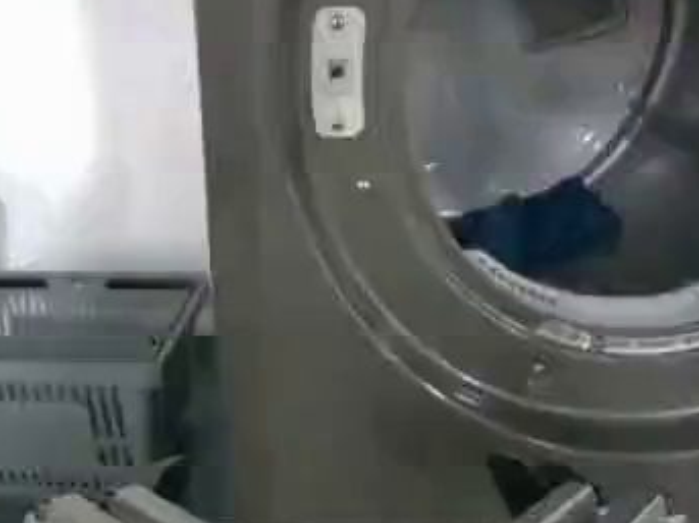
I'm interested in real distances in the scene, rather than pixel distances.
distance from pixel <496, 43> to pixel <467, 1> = 0.7 centimeters
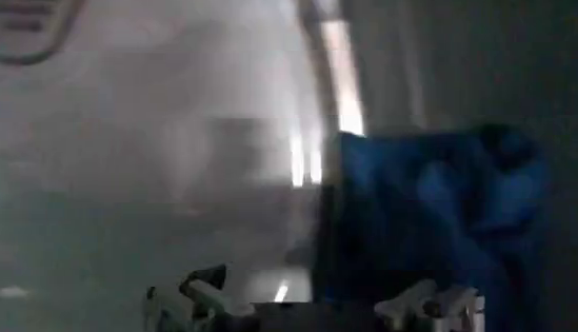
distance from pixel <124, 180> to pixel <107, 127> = 2.6 centimeters
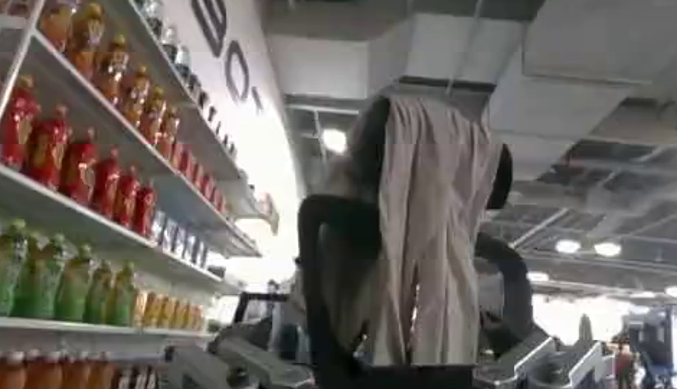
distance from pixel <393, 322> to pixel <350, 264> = 9.1 centimeters
